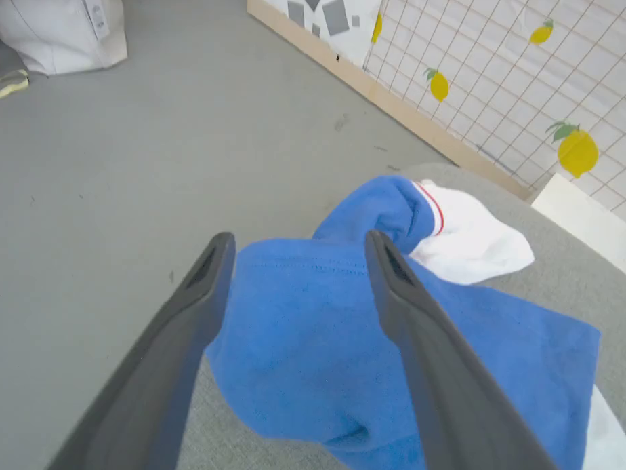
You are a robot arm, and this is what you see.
What distance is pixel x=40, y=415 from the camera at?
About 45.9 cm.
Does pixel x=346, y=165 or pixel x=315, y=287 sit farther from the camera?
Pixel x=346, y=165 is further.
How far is pixel x=171, y=74 beyond pixel x=242, y=190 as seen from the camera?
That's about 18.8 cm.
Where along the depth axis is pixel x=9, y=105, counting from the camera?
Somewhere near 77.0 cm.
I want to know how far pixel x=147, y=256 is from the camera.
62.9 cm from the camera.
If you measured straight from pixel x=242, y=190 to pixel x=346, y=165 with a ruler, what would you get?
I get 28.2 cm.
